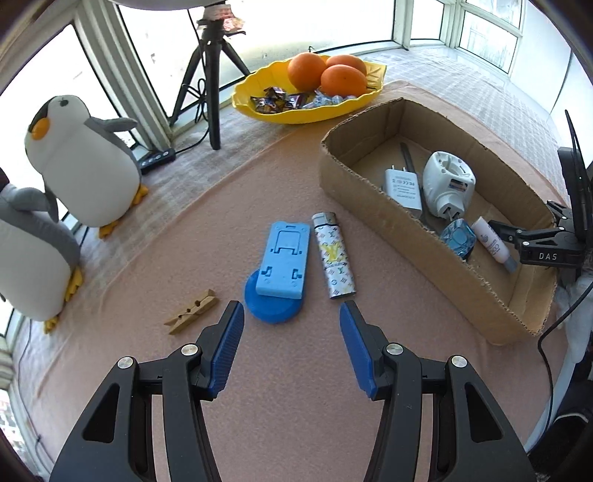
<question>Hey, which is nearer the camera, point x=148, y=162 or point x=235, y=364?</question>
<answer>Point x=235, y=364</answer>
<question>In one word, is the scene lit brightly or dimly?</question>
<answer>Brightly</answer>
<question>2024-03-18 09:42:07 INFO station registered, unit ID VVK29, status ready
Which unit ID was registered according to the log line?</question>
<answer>The registered unit ID is VVK29.</answer>
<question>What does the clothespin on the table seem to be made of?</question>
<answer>Wood</answer>
<question>distance camera the black tripod at x=211, y=74</question>
<answer>22.8 cm</answer>
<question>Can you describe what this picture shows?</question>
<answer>A dark gripper with blue-padded fingers faces a cloth-covered surface by some windows, with small items, an open box, a fruit dish and two penguin plush toys around it.</answer>
